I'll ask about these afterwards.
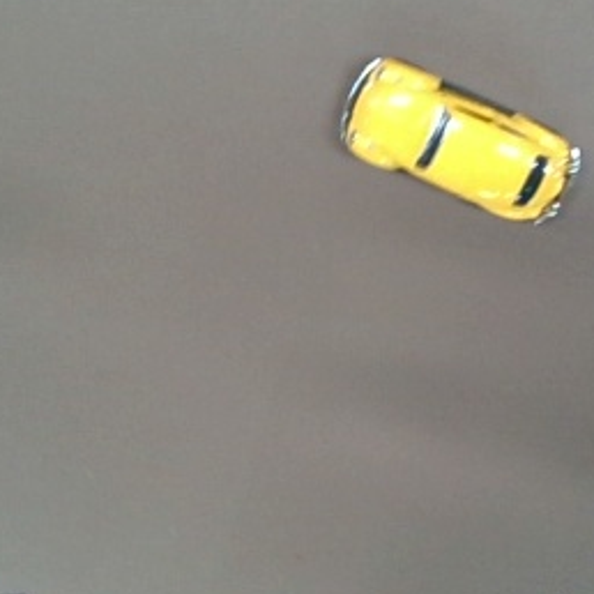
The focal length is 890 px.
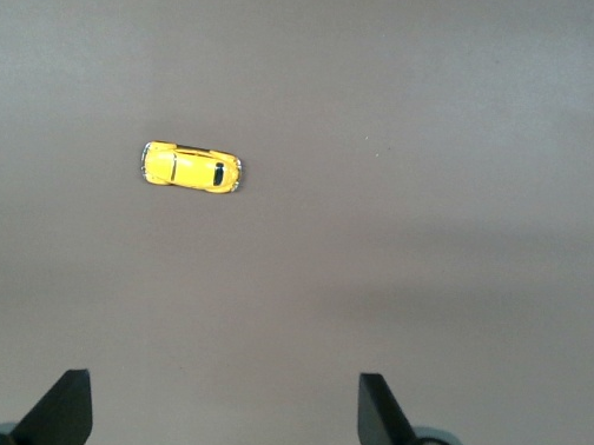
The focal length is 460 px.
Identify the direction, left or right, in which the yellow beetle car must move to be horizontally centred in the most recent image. Right.
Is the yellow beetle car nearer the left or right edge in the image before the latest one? Right.
